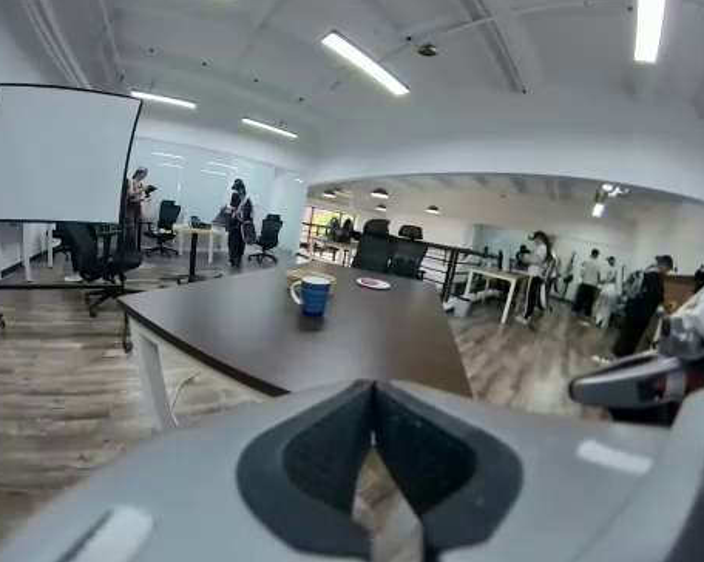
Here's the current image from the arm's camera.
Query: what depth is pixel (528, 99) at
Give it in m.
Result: ~2.280 m
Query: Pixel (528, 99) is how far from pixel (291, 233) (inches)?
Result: ~246.1 in
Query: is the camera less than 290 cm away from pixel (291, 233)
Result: No
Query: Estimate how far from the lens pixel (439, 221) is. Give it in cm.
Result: ~528.9 cm
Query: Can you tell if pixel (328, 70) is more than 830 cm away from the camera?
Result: No
